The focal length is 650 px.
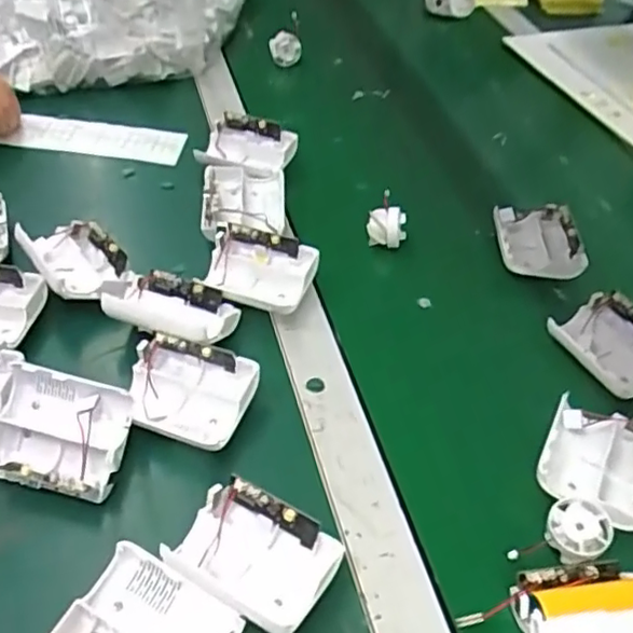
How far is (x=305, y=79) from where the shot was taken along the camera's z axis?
2.659 ft

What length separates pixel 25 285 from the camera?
466 mm

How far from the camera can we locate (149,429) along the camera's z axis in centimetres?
40.5

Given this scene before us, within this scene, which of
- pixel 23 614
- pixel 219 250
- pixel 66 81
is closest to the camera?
pixel 23 614

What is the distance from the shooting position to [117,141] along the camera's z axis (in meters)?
0.648

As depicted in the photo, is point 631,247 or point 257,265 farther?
point 631,247

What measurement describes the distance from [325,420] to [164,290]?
6.03 inches

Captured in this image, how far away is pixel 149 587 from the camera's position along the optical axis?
1.126ft

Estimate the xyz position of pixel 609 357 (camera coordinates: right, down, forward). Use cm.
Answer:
(22.3, 3.1, 50.0)

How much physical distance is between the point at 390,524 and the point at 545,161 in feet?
1.536

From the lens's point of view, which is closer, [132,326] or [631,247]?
[132,326]

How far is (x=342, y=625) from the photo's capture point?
350mm

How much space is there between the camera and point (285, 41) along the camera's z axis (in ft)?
2.529

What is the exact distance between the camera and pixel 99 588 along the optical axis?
1.101ft

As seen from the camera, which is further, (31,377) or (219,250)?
(219,250)

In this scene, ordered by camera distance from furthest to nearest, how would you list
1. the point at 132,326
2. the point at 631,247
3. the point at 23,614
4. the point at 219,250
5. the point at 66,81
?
the point at 66,81 → the point at 631,247 → the point at 219,250 → the point at 132,326 → the point at 23,614

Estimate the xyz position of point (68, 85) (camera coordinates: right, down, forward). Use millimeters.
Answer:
(-267, -249, 693)

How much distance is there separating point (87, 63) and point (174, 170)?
17.8 centimetres

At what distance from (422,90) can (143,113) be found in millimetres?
337

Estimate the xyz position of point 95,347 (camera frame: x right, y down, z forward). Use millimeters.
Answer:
(-159, 22, 463)

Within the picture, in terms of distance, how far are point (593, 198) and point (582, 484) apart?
0.343m

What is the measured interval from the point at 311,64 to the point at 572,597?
663 millimetres

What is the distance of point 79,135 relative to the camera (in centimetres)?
65.2
